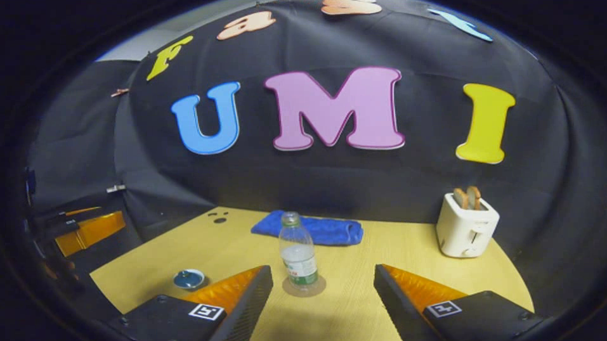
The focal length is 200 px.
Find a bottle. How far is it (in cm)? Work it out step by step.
Position in the image: (295, 237)
Edge pixels: (280, 253), (313, 248)
Apparent size = √((313 - 280)² + (253 - 248)²) = 33 px
Real size ≈ 5.9 cm
Depth = focal length · real size / apparent size = 200 · 5.9 / 33 = 35.8 cm
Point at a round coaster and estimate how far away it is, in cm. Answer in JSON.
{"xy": [315, 289], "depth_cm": 40.3}
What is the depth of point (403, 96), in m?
0.461
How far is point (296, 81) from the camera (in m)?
0.493
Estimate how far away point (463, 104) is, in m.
0.421
